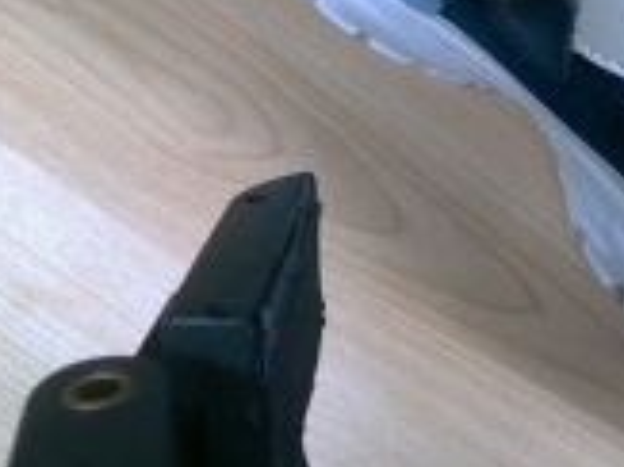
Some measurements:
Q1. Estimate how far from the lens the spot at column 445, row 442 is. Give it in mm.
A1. 203

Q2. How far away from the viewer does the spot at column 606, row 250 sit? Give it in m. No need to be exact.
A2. 0.19

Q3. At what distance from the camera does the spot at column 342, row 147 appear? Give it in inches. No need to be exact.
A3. 8

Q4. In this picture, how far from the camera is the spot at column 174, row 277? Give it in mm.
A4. 214

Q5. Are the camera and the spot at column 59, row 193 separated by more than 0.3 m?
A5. no

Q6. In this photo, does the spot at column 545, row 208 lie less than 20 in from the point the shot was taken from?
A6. yes

